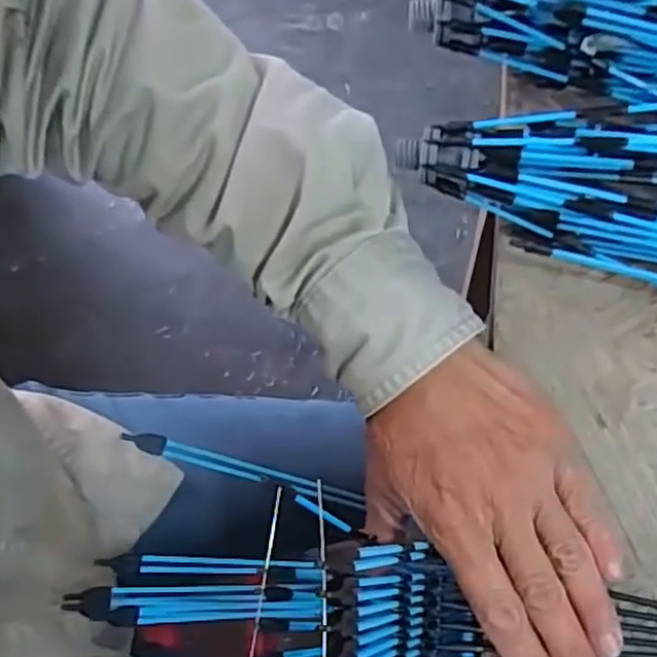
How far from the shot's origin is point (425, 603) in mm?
283

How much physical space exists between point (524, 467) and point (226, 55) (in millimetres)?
200

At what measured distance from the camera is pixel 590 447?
296mm

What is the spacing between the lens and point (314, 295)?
29.5 centimetres

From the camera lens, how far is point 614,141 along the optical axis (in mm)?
297

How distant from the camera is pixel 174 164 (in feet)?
0.958

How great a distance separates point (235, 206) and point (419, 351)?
90mm

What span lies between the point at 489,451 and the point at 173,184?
16.3 centimetres

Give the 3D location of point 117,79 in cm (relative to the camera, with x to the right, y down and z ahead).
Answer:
(-7.3, -8.6, 27.8)

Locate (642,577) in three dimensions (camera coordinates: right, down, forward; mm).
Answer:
(134, 106, 280)

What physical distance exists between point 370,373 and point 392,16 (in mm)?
1144

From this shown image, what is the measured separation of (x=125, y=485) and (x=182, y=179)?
27.5 centimetres

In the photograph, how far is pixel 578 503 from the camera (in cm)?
28.0

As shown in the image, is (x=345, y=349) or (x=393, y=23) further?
(x=393, y=23)

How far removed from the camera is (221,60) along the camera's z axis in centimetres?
29.8

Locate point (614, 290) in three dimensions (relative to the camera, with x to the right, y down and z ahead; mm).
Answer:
(133, -16, 323)

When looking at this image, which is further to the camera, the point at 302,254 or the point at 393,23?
the point at 393,23

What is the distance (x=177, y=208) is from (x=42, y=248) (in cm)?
101.3

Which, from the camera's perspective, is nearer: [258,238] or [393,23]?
[258,238]

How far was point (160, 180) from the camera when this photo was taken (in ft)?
0.977

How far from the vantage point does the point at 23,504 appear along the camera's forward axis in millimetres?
307
